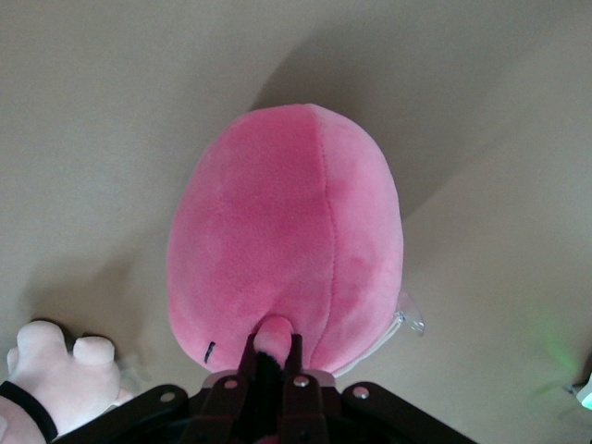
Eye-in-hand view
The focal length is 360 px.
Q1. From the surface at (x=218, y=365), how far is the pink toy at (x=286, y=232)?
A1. Close to 2.4 inches.

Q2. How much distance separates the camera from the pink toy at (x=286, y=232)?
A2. Approximately 5.8 inches.

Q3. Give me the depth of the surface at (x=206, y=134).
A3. Estimated at 10.6 inches.

